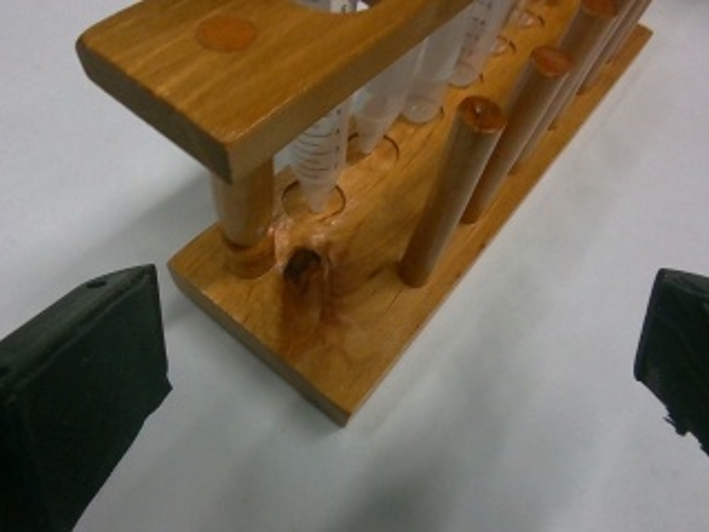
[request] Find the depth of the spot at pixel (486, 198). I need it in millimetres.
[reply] Approx. 144mm
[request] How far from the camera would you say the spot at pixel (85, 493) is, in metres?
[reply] Approx. 0.07m
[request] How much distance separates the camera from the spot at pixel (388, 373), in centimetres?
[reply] Approx. 14cm
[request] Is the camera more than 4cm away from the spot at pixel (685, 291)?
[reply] Yes
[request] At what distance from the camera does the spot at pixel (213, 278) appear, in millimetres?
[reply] Approx. 134mm
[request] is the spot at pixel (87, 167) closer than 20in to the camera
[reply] Yes
